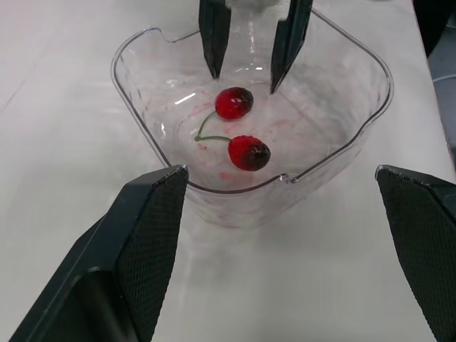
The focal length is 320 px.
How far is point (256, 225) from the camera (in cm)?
21.8
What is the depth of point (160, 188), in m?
0.078
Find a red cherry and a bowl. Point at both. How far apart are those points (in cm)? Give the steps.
Red cherry: at (234, 100), depth: about 25.9 cm
Bowl: at (313, 124), depth: about 26.8 cm
Difference in the image plane: about 6.9 cm
Depth difference = 26.8 - 25.9 = 0.9 cm
Distance = sqrt(difference in the image plane^2 + depth difference^2) = sqrt(6.9^2 + 0.9^2) = 7.0 cm
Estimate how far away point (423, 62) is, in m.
0.315
